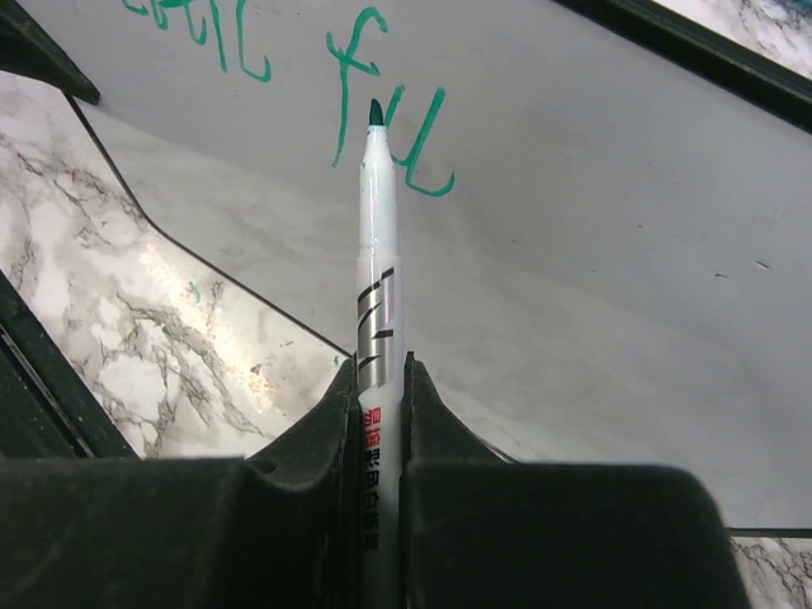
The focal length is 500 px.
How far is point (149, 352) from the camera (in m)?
0.377
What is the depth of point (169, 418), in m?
0.370
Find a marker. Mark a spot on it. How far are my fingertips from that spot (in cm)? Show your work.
Where the fingertips would meet: pixel (389, 373), depth ~ 14.9 cm
Marker: pixel (382, 352), depth ~ 10.5 cm
Ahead = object depth - fingertip depth = 10.5 - 14.9 = -4.4 cm
Right of the fingertips ~ 0.0 cm
Down from the fingertips ~ -1.0 cm
Total distance = sqrt(ahead**2 + right**2 + down**2) = sqrt((-4.4)**2 + 0.0**2 + (-1.0)**2) = 4.5 cm
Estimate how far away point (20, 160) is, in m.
0.405
